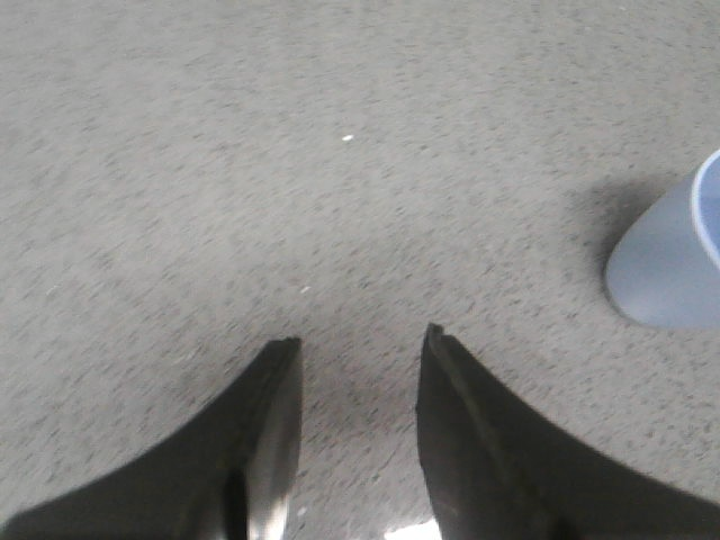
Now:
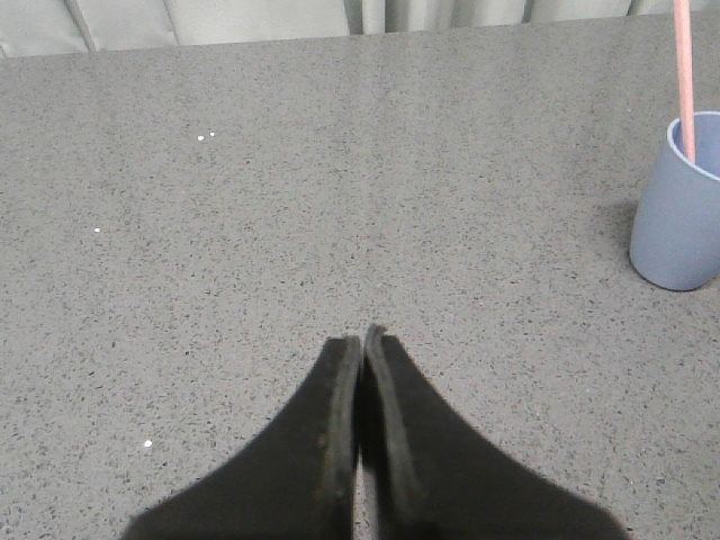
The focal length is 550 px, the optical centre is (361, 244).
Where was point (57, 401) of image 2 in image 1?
out of view
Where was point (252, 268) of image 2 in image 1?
[118, 335]
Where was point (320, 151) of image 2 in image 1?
[199, 108]
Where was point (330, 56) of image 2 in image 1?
out of view
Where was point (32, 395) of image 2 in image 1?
out of view
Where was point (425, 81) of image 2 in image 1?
out of view
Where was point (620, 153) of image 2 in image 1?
[607, 94]
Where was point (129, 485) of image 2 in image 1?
out of view
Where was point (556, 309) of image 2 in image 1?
[510, 369]
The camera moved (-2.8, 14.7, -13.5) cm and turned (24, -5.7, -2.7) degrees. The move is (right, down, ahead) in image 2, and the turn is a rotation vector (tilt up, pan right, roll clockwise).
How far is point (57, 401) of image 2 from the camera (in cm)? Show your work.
Same point in image 1: out of view, so can't triangulate
Depth by eye ≈ 33.0 cm
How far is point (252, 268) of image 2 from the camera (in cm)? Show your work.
Same point in image 1: (118, 335)
Lens distortion: small
Corrected for the turn = (118, 335) rotated by (-24, 5.7, 2.7) degrees = (136, 583)
Parallax in y = 583 - 268 = 315 px
Pixels from centre = 583 - 244 = 339 px
Depth = (focal length × move down - pixels from centre × move ahead) / parallax = (550 × 14.7 - 339 × (-13.5)) / 315 = (8085 - (-4576.5)) / 315 = 12661.5 / 315 = 40.2 cm
